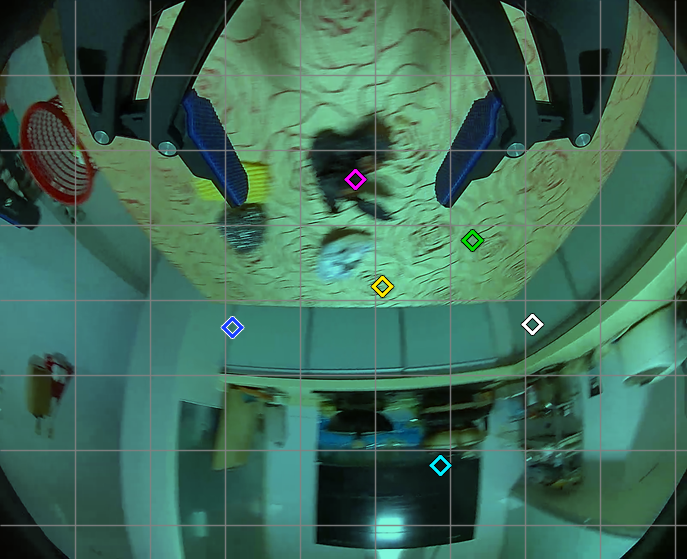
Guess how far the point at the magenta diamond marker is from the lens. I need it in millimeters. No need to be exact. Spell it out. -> One hundred ninety-six millimetres.
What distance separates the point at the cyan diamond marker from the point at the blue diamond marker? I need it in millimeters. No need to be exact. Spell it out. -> One thousand two hundred thirty-four millimetres.
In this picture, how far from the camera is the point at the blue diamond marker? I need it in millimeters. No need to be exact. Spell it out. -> One thousand one hundred ten millimetres.
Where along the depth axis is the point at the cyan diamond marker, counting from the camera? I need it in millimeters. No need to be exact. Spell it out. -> One thousand thirteen millimetres.
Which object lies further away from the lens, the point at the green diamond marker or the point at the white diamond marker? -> The point at the white diamond marker.
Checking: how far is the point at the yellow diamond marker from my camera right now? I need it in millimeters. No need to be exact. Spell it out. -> Four hundred fifty millimetres.
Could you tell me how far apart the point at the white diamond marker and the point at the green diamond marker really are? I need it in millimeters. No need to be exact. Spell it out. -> Six hundred seventeen millimetres.
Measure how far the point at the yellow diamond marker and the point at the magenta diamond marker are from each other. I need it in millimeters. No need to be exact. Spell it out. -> Two hundred seventy-seven millimetres.
